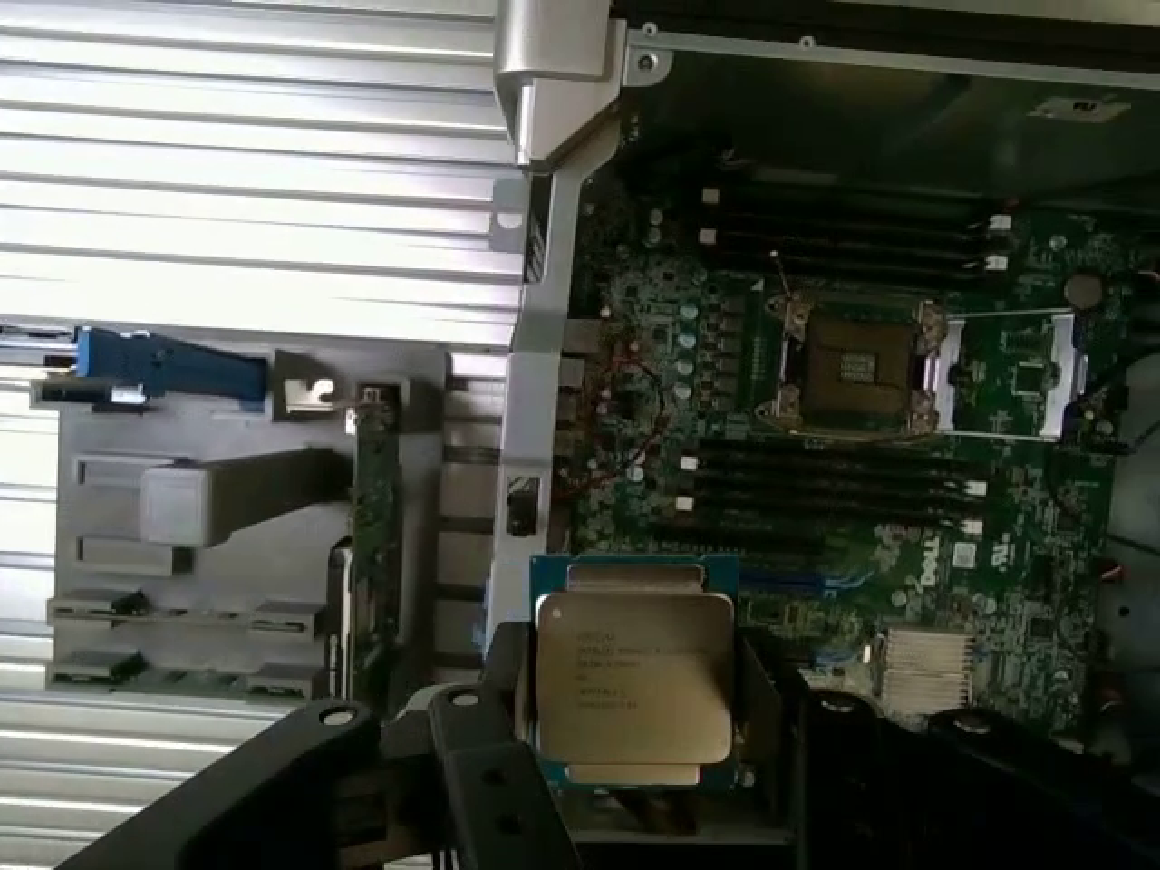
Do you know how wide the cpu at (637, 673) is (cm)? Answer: 3.8
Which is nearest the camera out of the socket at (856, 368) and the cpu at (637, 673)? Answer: cpu
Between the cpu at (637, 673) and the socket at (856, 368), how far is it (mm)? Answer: 289
